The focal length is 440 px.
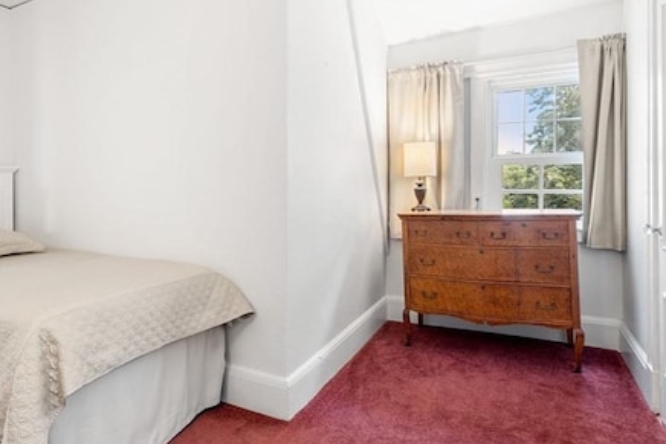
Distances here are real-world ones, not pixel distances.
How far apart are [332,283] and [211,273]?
746 mm

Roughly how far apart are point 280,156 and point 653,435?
6.39 feet

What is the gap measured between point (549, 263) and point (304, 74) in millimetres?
1765

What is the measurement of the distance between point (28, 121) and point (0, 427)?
7.58 ft

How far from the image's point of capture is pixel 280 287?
2.09 meters

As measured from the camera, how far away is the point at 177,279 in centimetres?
191

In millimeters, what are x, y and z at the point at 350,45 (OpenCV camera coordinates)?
(102, -1122, 2743)

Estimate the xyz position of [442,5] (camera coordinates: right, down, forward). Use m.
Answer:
(0.74, -1.51, 3.07)

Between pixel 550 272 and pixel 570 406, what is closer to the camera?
pixel 570 406

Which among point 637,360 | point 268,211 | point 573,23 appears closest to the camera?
point 268,211

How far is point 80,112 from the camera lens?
258cm

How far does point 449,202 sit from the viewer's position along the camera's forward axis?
3312 mm

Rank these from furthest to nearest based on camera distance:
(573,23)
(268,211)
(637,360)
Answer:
(573,23) → (637,360) → (268,211)

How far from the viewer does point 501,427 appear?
210 cm

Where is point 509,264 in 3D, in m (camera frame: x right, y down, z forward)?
(1.02, 0.24, 2.80)

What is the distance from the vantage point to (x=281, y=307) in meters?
2.10

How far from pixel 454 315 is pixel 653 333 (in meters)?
0.97

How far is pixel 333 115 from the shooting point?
8.31ft

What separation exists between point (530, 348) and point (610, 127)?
4.83 feet

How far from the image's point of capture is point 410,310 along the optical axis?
9.95ft

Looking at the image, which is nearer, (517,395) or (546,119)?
(517,395)

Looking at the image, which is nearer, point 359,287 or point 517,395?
point 517,395

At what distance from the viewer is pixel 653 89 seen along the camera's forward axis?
2.15m
